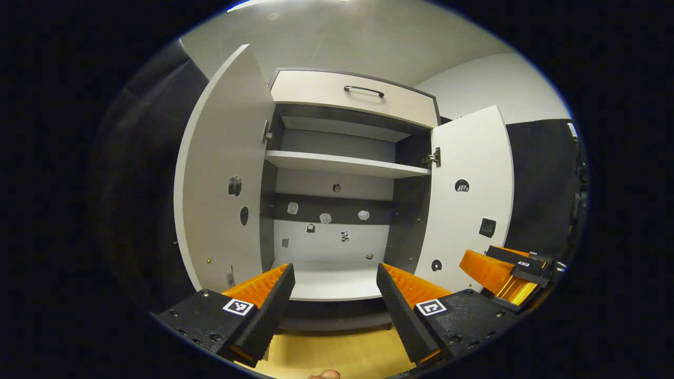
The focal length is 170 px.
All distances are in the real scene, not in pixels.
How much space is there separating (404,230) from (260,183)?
1.616 feet

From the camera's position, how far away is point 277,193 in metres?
0.664

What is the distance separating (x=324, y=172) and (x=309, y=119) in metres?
0.257

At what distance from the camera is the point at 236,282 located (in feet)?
0.678

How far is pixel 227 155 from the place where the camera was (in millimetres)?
196

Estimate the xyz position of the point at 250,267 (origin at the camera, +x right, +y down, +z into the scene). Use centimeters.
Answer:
(-18.2, 18.3, 29.1)

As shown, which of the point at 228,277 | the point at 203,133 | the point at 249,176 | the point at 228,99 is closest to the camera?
the point at 203,133

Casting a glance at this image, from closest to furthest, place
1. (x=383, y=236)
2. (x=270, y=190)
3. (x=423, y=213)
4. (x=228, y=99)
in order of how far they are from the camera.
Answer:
(x=228, y=99) → (x=423, y=213) → (x=270, y=190) → (x=383, y=236)

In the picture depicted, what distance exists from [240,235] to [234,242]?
0.033m

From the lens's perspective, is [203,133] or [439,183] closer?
[203,133]

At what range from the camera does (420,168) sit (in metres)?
0.414

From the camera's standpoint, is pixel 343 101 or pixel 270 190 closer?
pixel 343 101

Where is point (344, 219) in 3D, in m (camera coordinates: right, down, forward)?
(0.033, 0.127, 0.679)

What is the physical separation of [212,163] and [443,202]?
0.457m

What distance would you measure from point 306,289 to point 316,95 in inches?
25.73

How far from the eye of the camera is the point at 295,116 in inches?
17.45

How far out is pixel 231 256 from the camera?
0.686 ft

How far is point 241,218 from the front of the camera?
264mm

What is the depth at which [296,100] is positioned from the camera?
0.356 m

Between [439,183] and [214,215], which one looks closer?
[214,215]

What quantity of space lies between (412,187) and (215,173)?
533 mm

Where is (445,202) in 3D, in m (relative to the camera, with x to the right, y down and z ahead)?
(0.262, 0.029, 0.344)

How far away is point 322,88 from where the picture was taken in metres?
0.363
